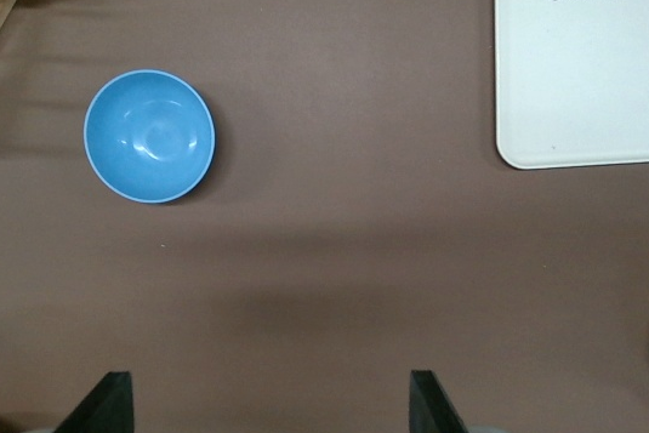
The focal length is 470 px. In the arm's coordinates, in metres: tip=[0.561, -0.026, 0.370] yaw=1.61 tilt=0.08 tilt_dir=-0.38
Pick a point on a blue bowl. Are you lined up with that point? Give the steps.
Blue bowl: at (148, 130)
Where the gripper would land: (304, 204)
Gap right in the image ≈ -0.169 m
Gap up in the image ≈ 0.086 m
Image right, in the arm's axes = (cos(yaw), sin(yaw)) = (cos(1.61), sin(1.61)) = (-0.039, 0.999)
Image up, in the arm's axes = (-sin(yaw), cos(yaw)) = (-0.999, -0.039)
Move = gap right × image right + gap up × image up = -0.169 × (-0.039, 0.999) + 0.086 × (-0.999, -0.039) = (-0.079, -0.172) m
Goal = tip + move = (0.561, -0.026) + (-0.079, -0.172) = (0.482, -0.198) m
Distance to move = √((-0.079)² + (-0.172)²) = 0.189 m
Lined up (within 0.02 m)? 0.189 ≥ 0.02, so no
